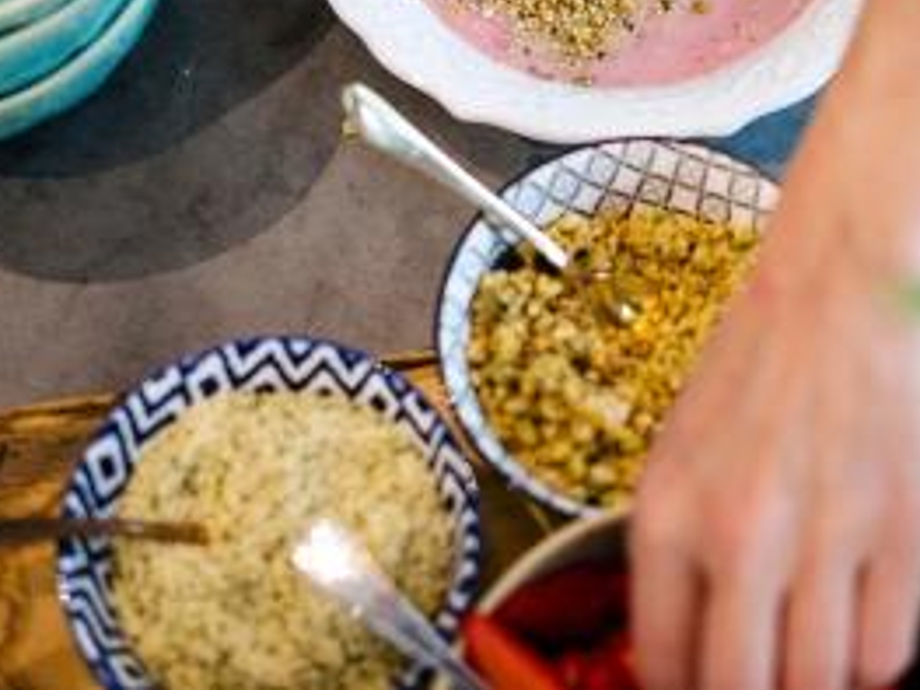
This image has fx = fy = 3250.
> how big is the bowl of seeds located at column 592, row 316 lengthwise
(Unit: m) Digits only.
0.121
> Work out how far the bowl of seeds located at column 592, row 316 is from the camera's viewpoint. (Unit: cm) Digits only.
103.5
